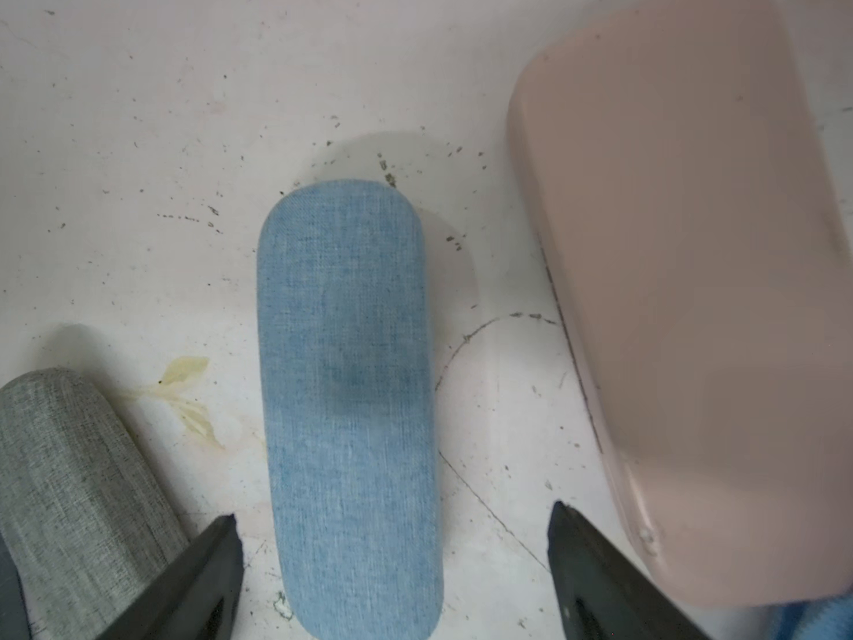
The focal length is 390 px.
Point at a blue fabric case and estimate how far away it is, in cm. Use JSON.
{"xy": [351, 417], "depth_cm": 12.9}
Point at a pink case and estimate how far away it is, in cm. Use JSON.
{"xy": [695, 309], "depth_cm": 11.2}
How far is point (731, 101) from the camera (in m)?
0.105
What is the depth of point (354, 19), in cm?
15.4
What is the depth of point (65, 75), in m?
0.186
